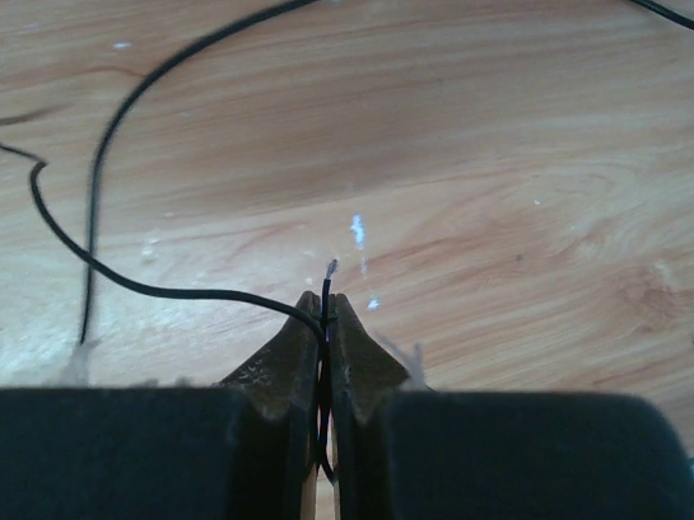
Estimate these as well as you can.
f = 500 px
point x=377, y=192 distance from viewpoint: 18.7 centimeters.
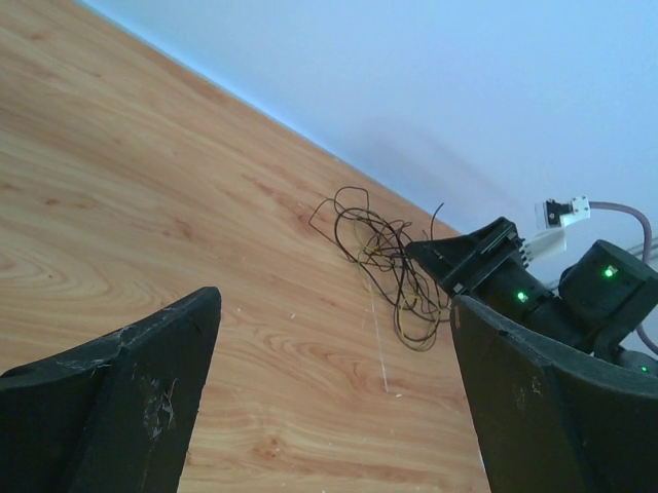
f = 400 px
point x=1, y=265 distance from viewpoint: 29.5 centimeters.
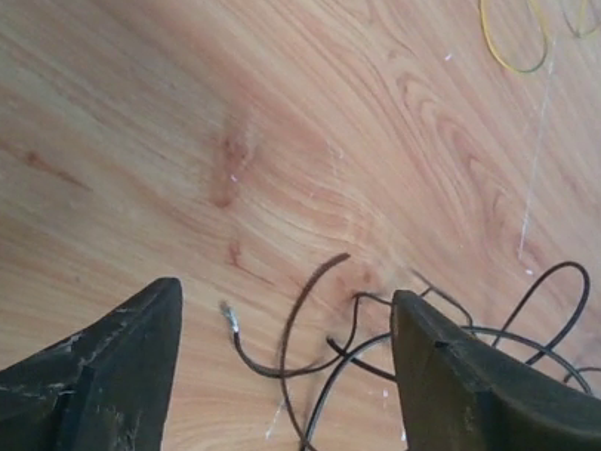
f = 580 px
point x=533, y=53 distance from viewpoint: 38.4 centimeters.
